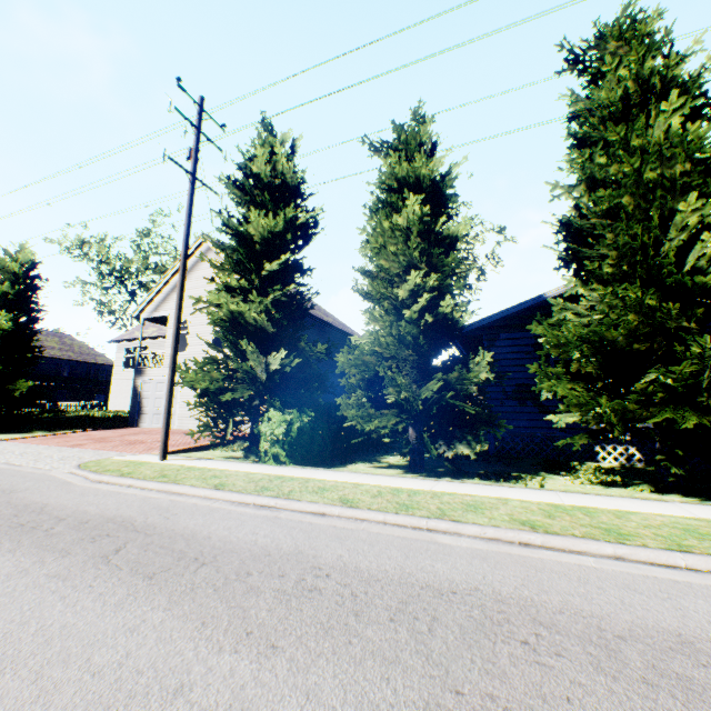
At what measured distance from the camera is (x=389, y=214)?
1011 cm

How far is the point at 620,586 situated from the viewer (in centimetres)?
326

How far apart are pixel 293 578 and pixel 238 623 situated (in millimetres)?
789

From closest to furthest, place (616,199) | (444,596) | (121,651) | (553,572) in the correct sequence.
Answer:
(121,651) → (444,596) → (553,572) → (616,199)

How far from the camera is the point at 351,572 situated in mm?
3396

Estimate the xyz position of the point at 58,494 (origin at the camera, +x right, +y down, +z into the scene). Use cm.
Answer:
(-522, 245, 625)

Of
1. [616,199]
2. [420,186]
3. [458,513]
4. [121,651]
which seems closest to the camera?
[121,651]

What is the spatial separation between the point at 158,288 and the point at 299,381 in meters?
15.4

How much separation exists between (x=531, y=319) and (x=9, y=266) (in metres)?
26.7

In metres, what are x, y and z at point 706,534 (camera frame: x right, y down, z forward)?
(4.36, 2.23, 4.43)

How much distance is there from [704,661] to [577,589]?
97 cm

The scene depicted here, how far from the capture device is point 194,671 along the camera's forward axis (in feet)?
6.72

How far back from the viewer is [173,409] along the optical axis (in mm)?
20172

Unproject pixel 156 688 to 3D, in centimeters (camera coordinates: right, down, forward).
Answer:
(-108, 180, 192)

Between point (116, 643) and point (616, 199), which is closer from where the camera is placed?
point (116, 643)

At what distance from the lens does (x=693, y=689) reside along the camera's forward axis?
1999 millimetres

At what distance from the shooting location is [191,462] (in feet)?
32.2

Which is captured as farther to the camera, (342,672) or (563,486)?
(563,486)

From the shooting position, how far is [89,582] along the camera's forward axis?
10.1 feet

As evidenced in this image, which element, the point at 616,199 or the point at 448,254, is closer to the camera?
the point at 616,199

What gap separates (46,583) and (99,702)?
1.82 meters

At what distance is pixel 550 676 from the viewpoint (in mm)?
2076

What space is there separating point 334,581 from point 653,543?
370cm
